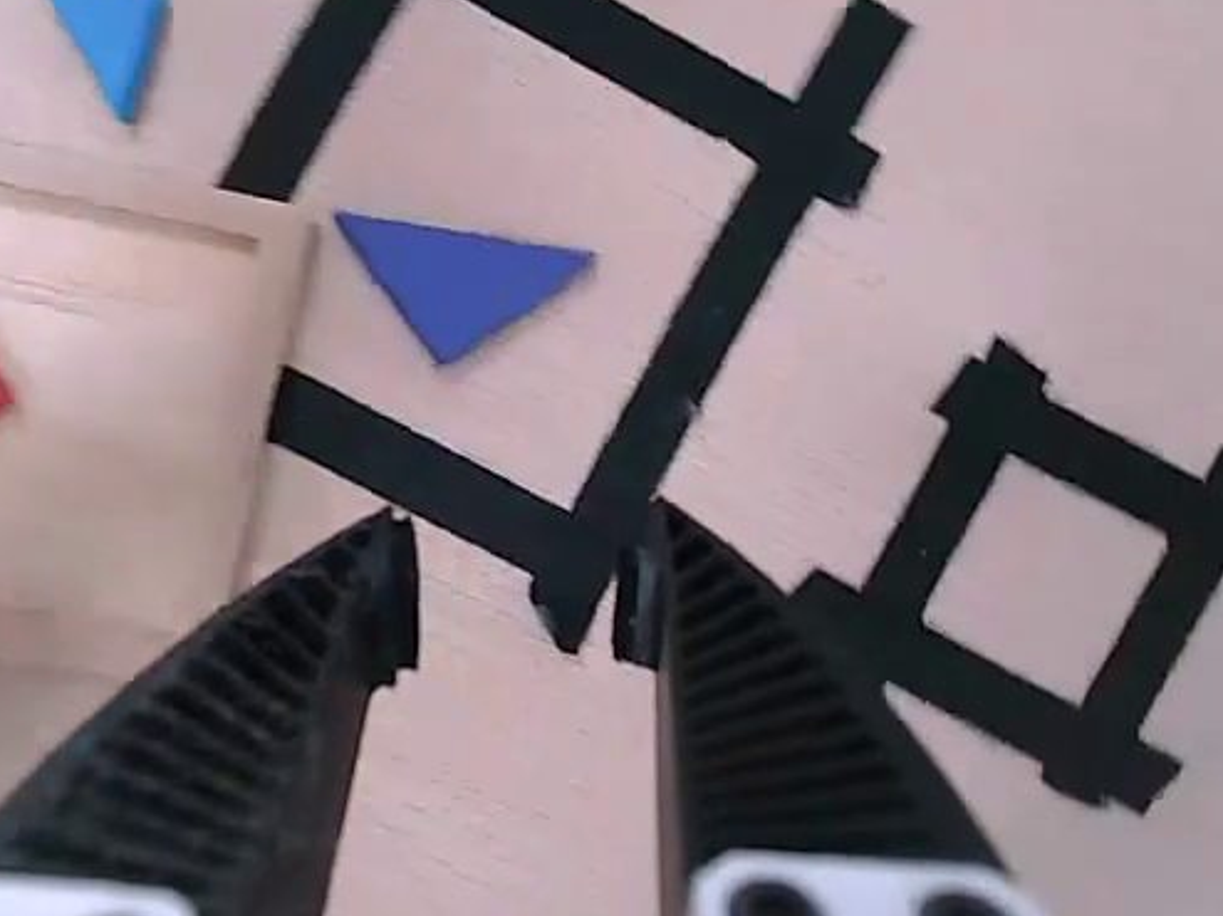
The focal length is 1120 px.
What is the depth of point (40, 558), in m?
0.277
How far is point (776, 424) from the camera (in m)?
0.296
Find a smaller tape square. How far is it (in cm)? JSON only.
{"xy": [1085, 580], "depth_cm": 30.6}
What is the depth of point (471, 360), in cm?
28.7
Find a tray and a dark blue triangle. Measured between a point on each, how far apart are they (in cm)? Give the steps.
Tray: at (122, 380), depth ≈ 27.7 cm
Dark blue triangle: at (454, 278), depth ≈ 27.8 cm
Offset across the image ≈ 8.5 cm
Depth offset = 27.8 - 27.7 = 0.1 cm
Total distance = sqrt(offset across the image^2 + depth offset^2) = sqrt(8.5^2 + 0.1^2) = 8.5 cm
